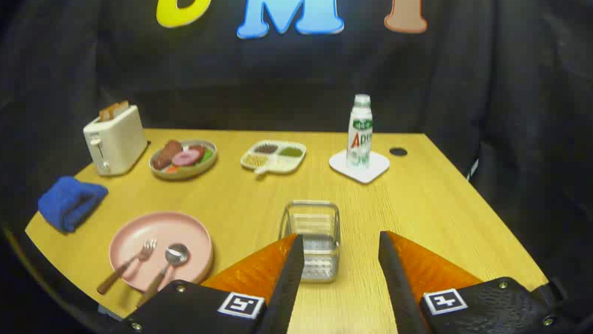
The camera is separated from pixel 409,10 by 48.8 centimetres.
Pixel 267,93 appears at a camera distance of 67.1 centimetres.
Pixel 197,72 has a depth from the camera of 66.9 centimetres.
